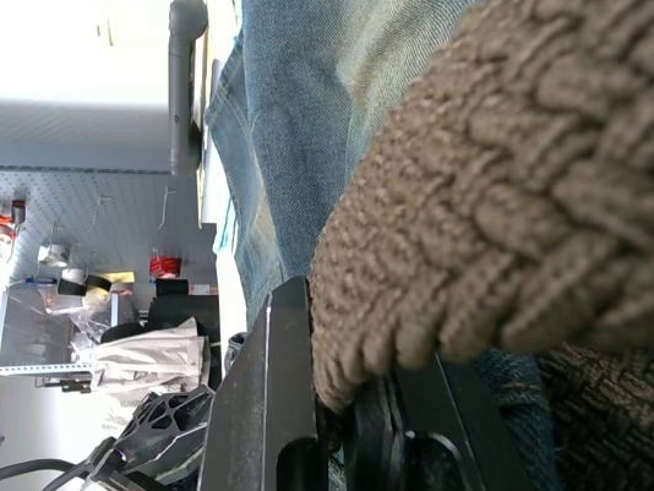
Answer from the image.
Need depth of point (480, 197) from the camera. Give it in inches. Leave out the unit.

2.2

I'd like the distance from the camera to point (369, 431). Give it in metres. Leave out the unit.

0.064

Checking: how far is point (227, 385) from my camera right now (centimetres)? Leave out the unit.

6.8

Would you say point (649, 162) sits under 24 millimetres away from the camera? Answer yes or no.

No.

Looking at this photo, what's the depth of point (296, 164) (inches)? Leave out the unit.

7.0

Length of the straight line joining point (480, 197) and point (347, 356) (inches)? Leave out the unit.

1.0

